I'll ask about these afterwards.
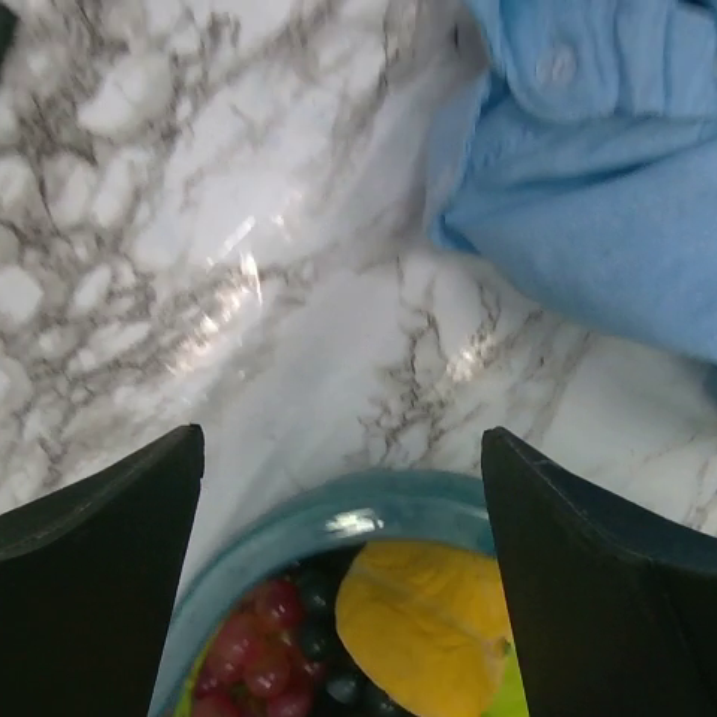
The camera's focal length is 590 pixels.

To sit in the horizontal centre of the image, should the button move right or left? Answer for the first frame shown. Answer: left
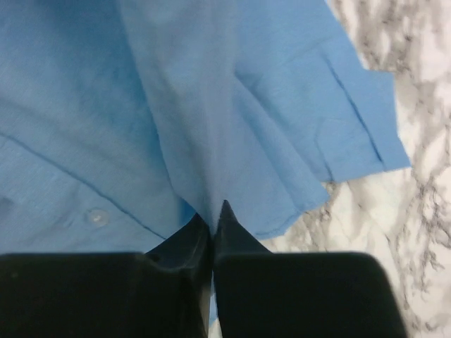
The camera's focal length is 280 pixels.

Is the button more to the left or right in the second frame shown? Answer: left
